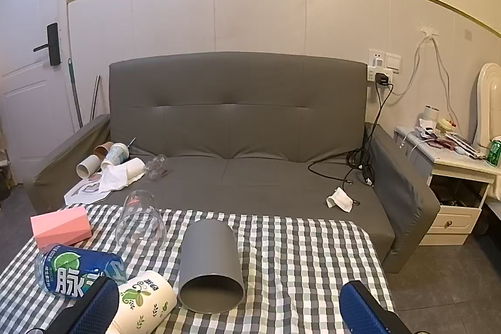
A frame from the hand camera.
Tell me if the grey cup at pixel column 211, row 266 would slide into a 10 centimeters opening without touching the sides. Write 1 for yes and 0 for no. Answer: 1
I'd like the distance from the camera to the pink faceted cup at pixel column 60, row 228. Answer: Roughly 34.7 centimeters.
Check which of the grey sofa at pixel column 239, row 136 and the grey cup at pixel column 211, row 266 is farther from the camera. Answer: The grey sofa.
How long is the grey cup at pixel column 211, row 266 physically? Answer: Roughly 11.3 centimeters.
how far apart the grey cup at pixel column 211, row 266 and the blue drink bottle at pixel column 76, row 266 Answer: Roughly 15.5 centimeters.
What distance separates the pink faceted cup at pixel column 60, row 228 from the grey sofa? Answer: Roughly 85.5 centimeters.
